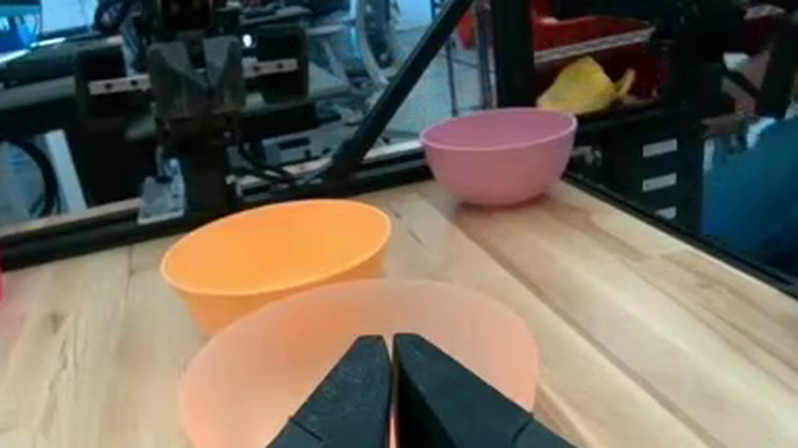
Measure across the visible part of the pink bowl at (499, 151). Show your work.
Physical size ≈ 13.1 cm
Edge pixels: (432, 167), (573, 147)
Size in pixels = √((573 − 432)² + (167 − 147)²) = 142 px
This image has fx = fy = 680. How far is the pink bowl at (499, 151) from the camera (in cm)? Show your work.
Depth = focal length × physical size / size in pixels = 680 × 13.1 / 142 = 62.7 cm
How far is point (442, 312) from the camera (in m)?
0.380
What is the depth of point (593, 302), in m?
0.473
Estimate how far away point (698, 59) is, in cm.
80.1
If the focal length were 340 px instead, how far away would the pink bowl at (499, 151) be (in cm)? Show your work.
Depth = focal length × physical size / size in pixels = 340 × 13.1 / 142 = 31.4 cm
